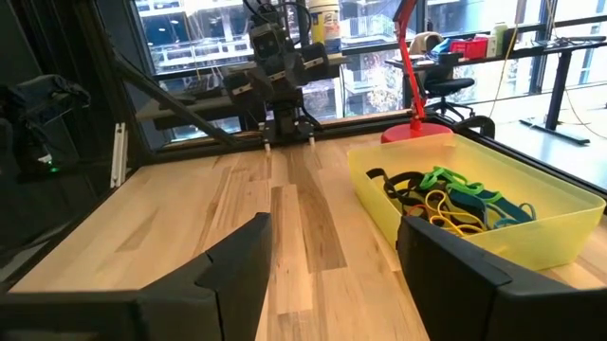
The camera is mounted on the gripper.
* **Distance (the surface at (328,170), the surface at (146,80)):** 0.444 m
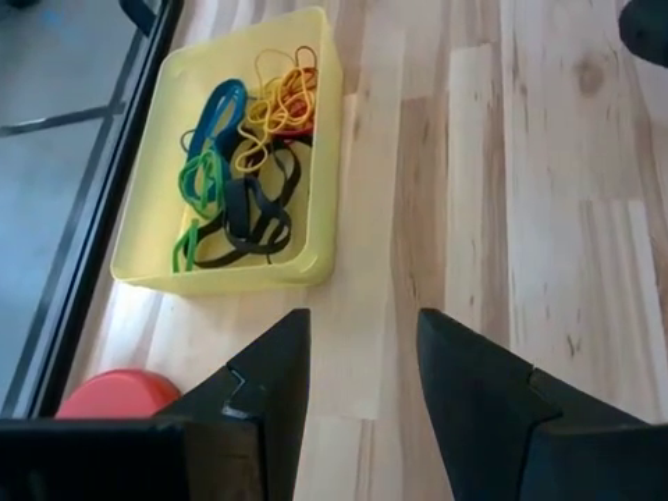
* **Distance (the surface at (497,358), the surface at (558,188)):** 0.298 m
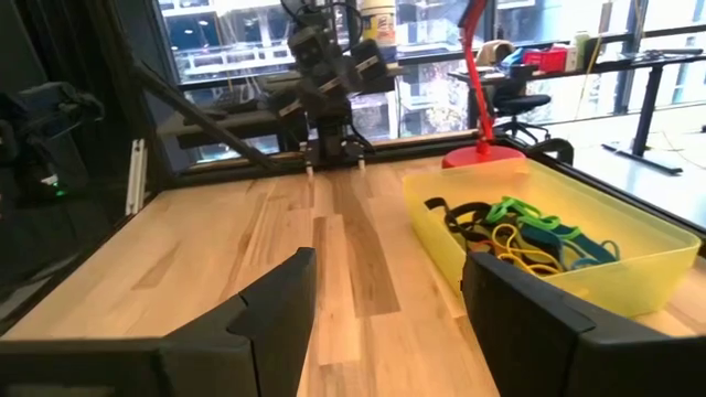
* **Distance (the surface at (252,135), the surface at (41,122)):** 0.502 m
